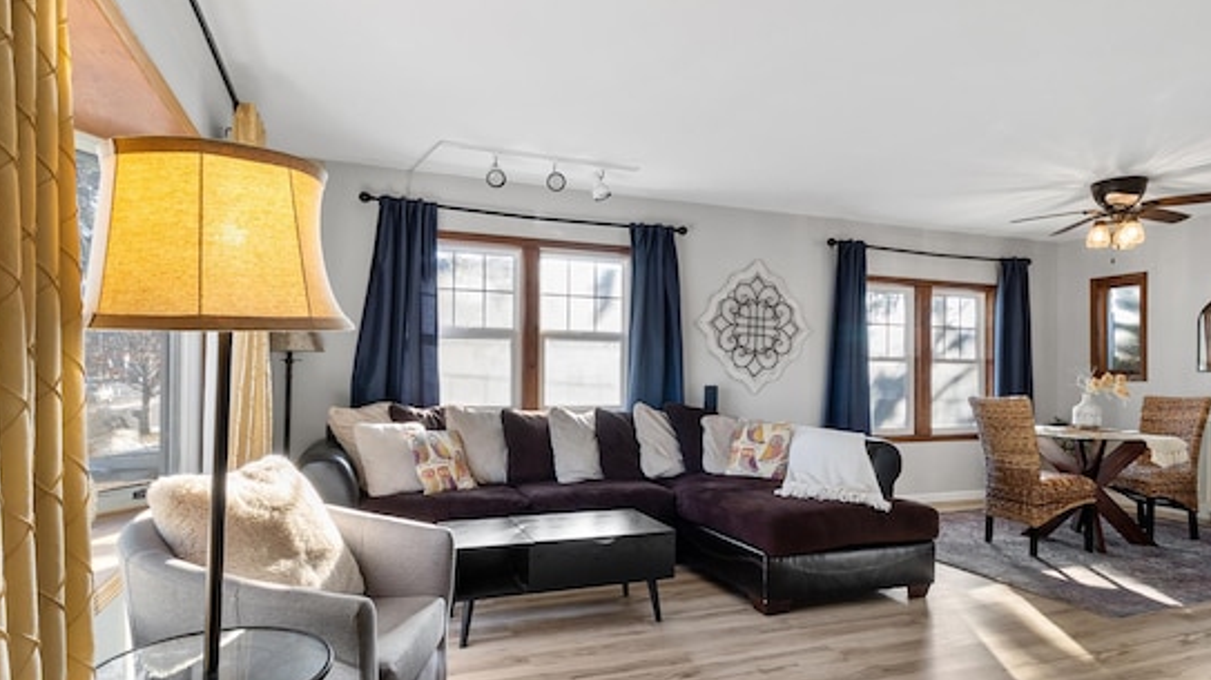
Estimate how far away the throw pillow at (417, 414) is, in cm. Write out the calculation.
Edges: (389, 414), (445, 419)
True size ≈ 33.3 cm
Size in pixels = √((445 - 389)² + (419 - 414)²) = 56 px
Focal length ≈ 730 px
Distance = focal length · true size / size in pixels = 730 · 33.3 / 56 = 434.1 cm
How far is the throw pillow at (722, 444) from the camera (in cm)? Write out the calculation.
Edges: (722, 414), (722, 474)
True size ≈ 38.9 cm
Size in pixels = 474 - 414 = 60 px
Distance = focal length · true size / size in pixels = 730 · 38.9 / 60 = 473.3 cm
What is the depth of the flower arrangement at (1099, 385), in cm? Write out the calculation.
Edges: (1076, 381), (1129, 387)
True size ≈ 37.6 cm
Size in pixels = √((1129 - 1076)² + (387 - 381)²) = 53 px
Distance = focal length · true size / size in pixels = 730 · 37.6 / 53 = 517.9 cm
